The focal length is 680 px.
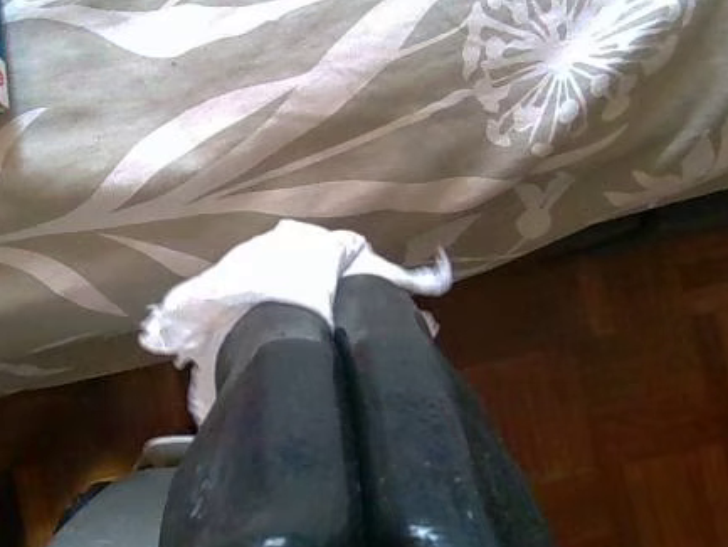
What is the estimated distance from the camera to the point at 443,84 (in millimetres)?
248

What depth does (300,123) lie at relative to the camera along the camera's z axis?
0.240m

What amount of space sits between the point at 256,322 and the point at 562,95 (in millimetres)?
205

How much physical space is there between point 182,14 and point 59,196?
7.6 cm

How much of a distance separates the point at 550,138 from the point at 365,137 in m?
0.072

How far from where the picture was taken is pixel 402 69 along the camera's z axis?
24.3 cm

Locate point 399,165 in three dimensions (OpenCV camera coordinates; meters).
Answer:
(0.012, -0.040, 0.257)

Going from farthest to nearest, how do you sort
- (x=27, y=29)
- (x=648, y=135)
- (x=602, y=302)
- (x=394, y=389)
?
(x=602, y=302)
(x=648, y=135)
(x=27, y=29)
(x=394, y=389)

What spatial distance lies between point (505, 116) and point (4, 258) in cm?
19.2

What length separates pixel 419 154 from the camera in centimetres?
25.7

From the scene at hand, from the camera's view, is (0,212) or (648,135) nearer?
(0,212)

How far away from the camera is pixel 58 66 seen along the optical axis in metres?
0.219

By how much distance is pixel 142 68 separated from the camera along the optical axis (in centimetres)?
22.5

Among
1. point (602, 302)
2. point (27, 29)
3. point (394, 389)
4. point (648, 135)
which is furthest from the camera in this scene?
point (602, 302)

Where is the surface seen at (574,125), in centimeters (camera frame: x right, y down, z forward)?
(7.8, -5.5, 26.5)

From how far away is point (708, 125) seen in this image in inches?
11.27

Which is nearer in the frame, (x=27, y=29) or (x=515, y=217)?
(x=27, y=29)

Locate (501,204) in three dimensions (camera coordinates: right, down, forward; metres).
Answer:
(0.057, -0.028, 0.293)

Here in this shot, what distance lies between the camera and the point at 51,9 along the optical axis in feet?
0.721

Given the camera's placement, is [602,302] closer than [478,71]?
No

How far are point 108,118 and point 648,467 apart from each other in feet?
2.387

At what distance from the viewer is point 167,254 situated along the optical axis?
252 millimetres

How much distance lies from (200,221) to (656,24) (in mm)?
178
